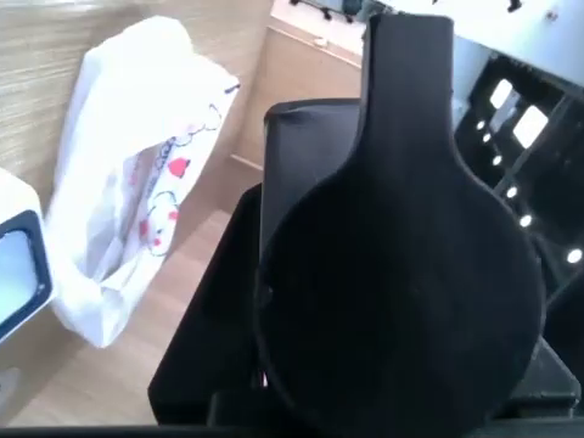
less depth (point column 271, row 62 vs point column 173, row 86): Point column 173, row 86.
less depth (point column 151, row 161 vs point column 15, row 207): Point column 15, row 207.
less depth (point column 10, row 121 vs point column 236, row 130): Point column 10, row 121.
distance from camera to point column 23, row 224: 27 cm.
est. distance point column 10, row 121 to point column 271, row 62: 57 cm.
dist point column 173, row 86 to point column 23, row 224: 16 cm.
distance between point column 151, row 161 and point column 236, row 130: 35 cm.
